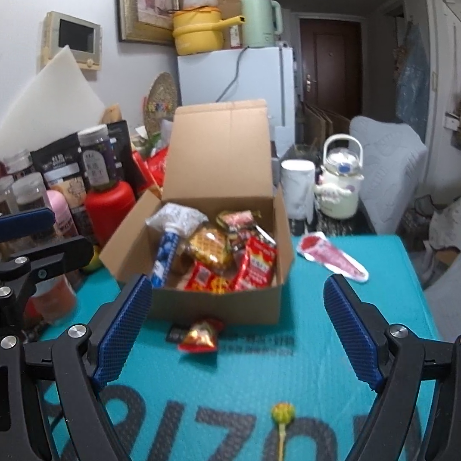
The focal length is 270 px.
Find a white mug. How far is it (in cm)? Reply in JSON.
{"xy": [297, 187], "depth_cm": 59.1}
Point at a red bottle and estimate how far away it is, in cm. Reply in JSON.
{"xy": [110, 204], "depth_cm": 43.5}
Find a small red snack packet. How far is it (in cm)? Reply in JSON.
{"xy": [200, 336], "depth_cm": 31.2}
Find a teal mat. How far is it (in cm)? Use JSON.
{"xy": [330, 404], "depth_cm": 23.5}
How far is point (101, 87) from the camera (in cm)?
70.4
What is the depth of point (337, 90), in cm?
348.8
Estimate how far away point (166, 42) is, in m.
1.009
